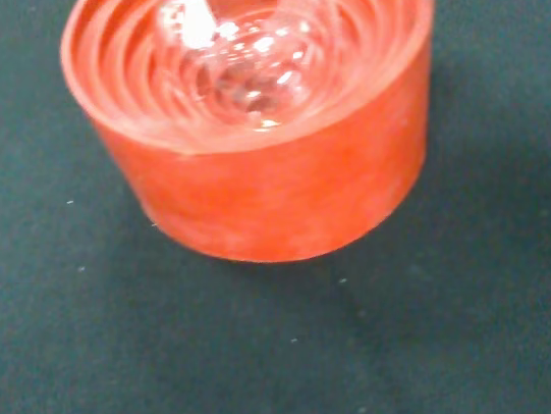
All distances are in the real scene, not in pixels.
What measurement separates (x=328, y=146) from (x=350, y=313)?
0.047m

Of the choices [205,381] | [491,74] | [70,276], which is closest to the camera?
[205,381]

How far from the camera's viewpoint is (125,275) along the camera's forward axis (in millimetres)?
178

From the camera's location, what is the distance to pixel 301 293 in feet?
0.544

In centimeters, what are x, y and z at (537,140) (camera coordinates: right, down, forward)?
(7.6, -2.0, 18.3)

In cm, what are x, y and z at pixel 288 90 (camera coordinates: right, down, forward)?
(0.3, -3.0, 16.1)

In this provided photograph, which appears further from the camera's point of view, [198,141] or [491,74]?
[491,74]

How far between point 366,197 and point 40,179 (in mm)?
109

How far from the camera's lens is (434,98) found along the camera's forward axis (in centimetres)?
19.9

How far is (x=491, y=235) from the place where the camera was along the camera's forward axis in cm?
16.7

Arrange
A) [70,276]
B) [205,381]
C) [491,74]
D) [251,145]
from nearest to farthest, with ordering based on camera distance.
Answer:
[251,145], [205,381], [70,276], [491,74]

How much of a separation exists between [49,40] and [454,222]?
17.1cm

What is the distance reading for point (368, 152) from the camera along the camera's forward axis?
0.487ft

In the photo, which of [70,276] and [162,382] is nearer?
[162,382]

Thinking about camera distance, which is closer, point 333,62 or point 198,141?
point 198,141

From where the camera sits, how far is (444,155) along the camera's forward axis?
0.185 meters

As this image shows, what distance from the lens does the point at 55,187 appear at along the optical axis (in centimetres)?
20.1

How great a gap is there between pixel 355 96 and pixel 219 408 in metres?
0.081

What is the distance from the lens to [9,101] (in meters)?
0.228

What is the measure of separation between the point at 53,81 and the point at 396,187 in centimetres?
13.6

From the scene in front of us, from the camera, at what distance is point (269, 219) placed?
0.156 metres

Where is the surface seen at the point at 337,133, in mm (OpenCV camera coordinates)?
(14, -16, 137)

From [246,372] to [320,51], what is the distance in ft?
0.274
